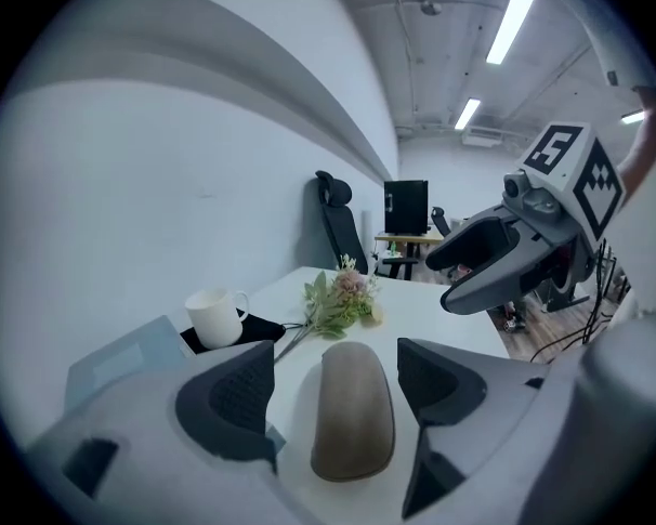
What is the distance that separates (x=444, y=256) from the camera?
0.554ft

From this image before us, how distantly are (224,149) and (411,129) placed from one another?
5217 mm

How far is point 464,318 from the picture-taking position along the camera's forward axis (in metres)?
0.283

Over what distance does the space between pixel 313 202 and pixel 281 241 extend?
12.06 inches

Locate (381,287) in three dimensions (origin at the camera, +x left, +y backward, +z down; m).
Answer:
(-0.158, -0.463, 0.074)

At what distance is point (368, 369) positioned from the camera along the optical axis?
0.160 m

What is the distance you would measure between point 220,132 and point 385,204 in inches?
56.32

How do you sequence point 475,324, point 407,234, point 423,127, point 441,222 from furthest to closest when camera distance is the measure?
point 423,127 > point 441,222 > point 407,234 > point 475,324

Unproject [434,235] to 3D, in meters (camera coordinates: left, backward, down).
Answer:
(-1.017, -1.374, -0.260)

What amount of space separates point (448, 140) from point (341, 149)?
16.205 feet

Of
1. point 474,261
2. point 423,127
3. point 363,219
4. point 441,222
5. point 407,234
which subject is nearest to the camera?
point 474,261

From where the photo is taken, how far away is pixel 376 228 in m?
2.265

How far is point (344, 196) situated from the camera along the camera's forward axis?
89.8cm

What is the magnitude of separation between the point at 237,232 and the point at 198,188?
16.1 centimetres

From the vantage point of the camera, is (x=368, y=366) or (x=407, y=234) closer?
(x=368, y=366)

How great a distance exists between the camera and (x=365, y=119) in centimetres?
98.4

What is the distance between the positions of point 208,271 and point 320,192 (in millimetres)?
655

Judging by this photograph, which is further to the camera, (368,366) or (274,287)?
(274,287)

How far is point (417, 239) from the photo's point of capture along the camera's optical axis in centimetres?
129.4

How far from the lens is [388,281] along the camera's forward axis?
49.4 centimetres

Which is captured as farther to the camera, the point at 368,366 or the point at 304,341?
the point at 304,341

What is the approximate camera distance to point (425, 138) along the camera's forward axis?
3.657 m

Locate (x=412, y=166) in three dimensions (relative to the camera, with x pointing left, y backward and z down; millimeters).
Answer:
(-2508, -4090, -2890)
